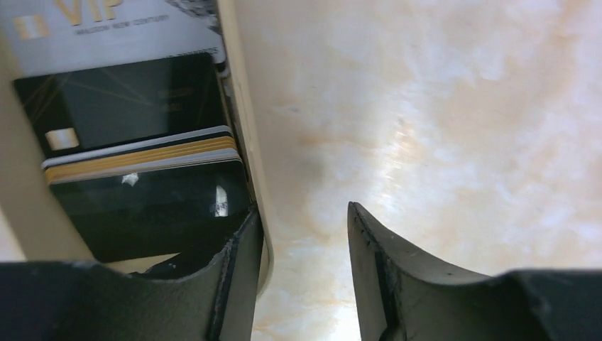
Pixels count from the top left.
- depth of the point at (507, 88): 16.4 centimeters.
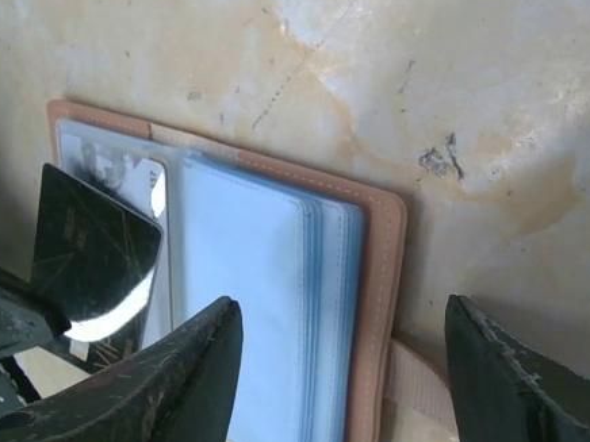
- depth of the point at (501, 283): 13.7 centimeters.
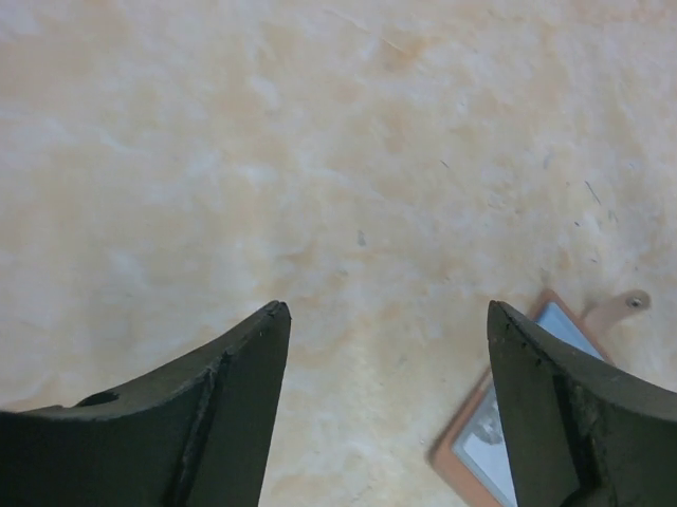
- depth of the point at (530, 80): 37.8 centimeters.
